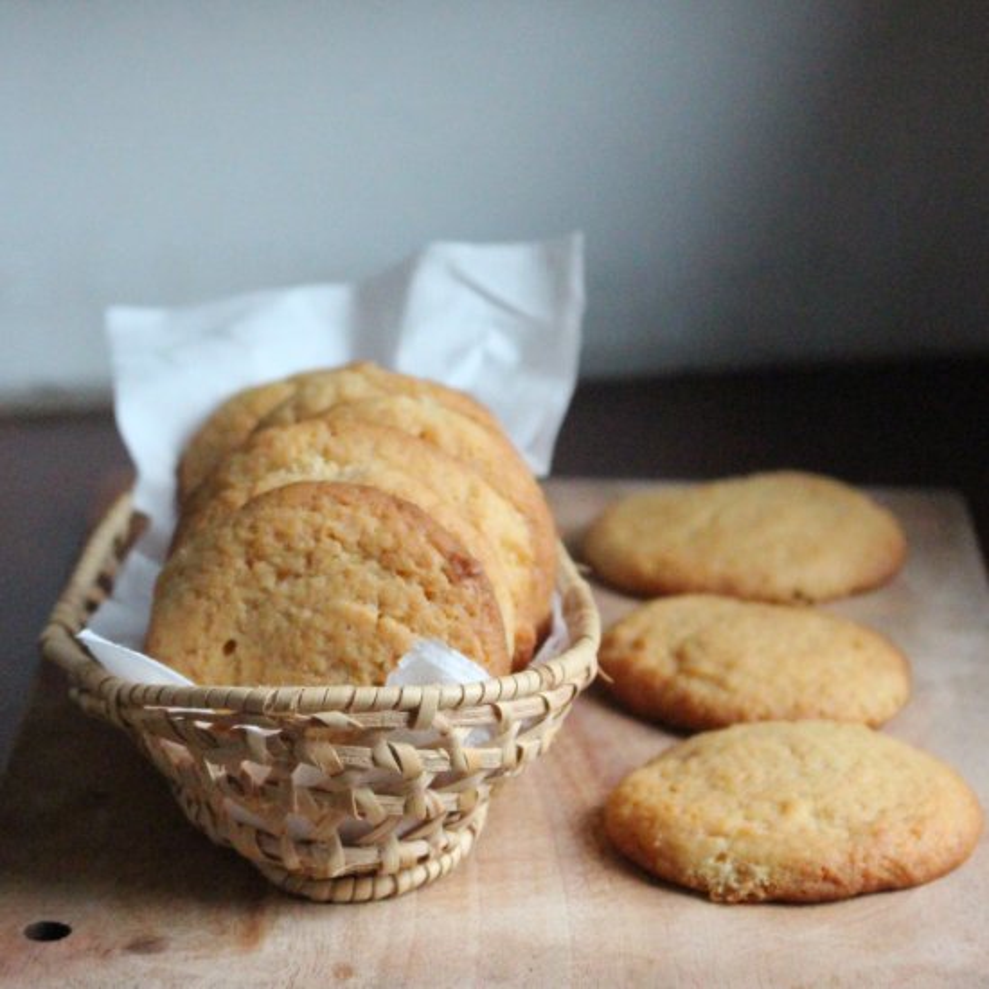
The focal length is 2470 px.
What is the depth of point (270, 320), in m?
0.67
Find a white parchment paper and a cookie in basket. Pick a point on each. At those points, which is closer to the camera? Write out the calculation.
White parchment paper: at (335, 324), depth ≈ 68.4 cm
Cookie in basket: at (400, 481), depth ≈ 55.7 cm
Compare the depths: 55.7 < 68.4
Closer to the camera: cookie in basket
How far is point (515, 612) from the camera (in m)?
0.56
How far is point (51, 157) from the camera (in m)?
0.80
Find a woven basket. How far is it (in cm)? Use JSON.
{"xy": [328, 750], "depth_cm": 50.0}
